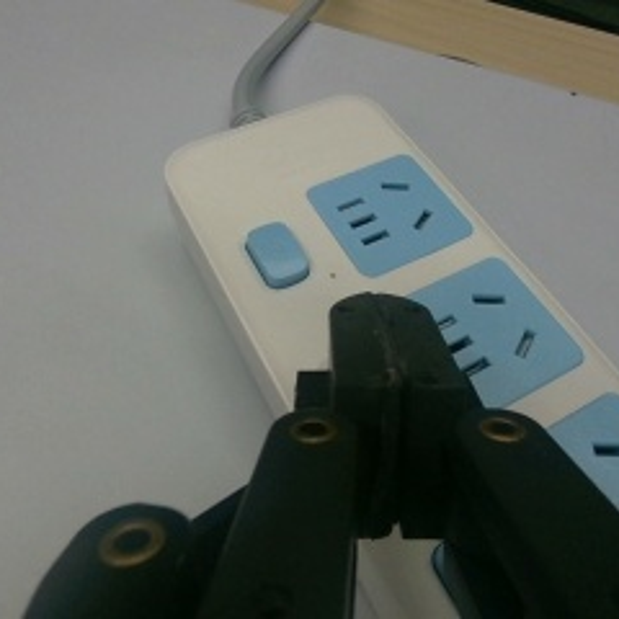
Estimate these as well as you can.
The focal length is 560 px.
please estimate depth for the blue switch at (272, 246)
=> 138 millimetres
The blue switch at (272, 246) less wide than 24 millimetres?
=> yep
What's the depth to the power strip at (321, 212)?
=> 147 millimetres
